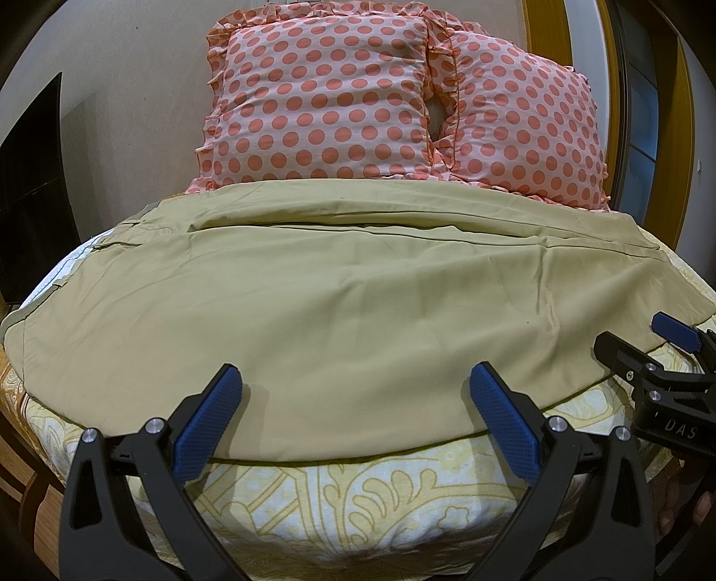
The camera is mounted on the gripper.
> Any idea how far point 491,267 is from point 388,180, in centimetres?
about 28.1 cm
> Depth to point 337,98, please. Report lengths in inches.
about 15.3 in
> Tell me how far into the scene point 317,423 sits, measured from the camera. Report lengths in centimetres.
about 9.8 cm
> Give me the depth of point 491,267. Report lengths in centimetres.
about 17.9 cm
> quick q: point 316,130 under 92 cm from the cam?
yes
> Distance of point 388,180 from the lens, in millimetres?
about 406 mm
